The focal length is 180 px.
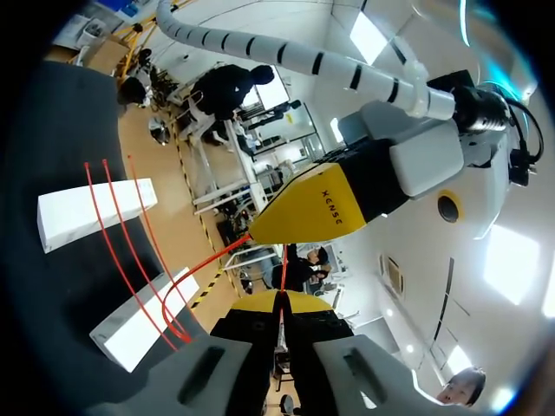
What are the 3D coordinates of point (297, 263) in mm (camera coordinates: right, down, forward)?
(182, 636, 2185)

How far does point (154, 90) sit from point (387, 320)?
7.22 meters

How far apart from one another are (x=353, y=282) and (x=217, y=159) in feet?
15.22

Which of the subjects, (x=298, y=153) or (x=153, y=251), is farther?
(x=298, y=153)

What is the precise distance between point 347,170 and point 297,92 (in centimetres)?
553.6

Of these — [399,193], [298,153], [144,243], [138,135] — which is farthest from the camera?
[298,153]

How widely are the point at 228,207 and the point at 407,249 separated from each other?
10.104 ft

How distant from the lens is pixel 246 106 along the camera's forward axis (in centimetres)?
206.1

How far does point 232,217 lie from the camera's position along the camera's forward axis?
278.2 cm

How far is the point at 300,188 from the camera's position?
0.07m

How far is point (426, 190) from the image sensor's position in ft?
0.18

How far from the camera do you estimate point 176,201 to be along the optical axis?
64.07 inches

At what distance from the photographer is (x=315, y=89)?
14.240 feet

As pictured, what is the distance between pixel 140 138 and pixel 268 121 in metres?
2.26

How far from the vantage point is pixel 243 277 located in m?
2.44

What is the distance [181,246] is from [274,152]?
4.71 metres

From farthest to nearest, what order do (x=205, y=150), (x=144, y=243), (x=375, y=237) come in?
1. (x=375, y=237)
2. (x=205, y=150)
3. (x=144, y=243)

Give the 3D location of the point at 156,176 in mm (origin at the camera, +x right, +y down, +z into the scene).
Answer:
(-1181, -336, 1404)

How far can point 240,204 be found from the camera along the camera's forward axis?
305.1 centimetres

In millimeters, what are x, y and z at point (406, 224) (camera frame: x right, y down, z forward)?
(2008, 193, 2470)

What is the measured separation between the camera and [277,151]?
5.67 metres

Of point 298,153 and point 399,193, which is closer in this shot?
point 399,193

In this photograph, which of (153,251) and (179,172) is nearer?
(153,251)
